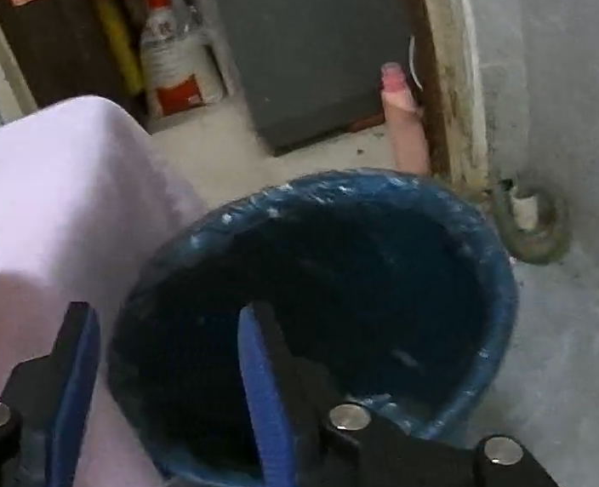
1. please estimate depth for the bin near (337,295)
Give it in cm.
Depth: 48.4 centimeters.
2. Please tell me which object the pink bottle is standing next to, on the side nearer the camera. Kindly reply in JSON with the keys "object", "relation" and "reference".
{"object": "pink bottle", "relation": "next to", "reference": "bin with a dark blue liner"}
3. Quick sanity check: the surface at (365,33) more than 200 centimeters out from the camera? Write 1 for yes and 0 for no.
0
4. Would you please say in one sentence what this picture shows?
A gripper with blue-padded fingers is held over an open bin lined with a dark blue bag, with a pale pinkish cloth-covered surface to the left and bottles on the floor behind.
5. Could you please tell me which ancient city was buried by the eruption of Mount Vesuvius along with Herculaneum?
Pompeii
6. Compute the norm of the vector from the surface at (398,139) to the bin near (337,295). Give it in cm.
About 60.0 centimeters, straight-line.
7. How far away does the surface at (117,306) sit from the point where this was shot? Give it in cm.
I'd say 33.5 centimeters.
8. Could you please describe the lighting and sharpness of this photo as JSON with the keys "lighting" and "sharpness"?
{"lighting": "dim indoor light", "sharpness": "somewhat soft and grainy"}
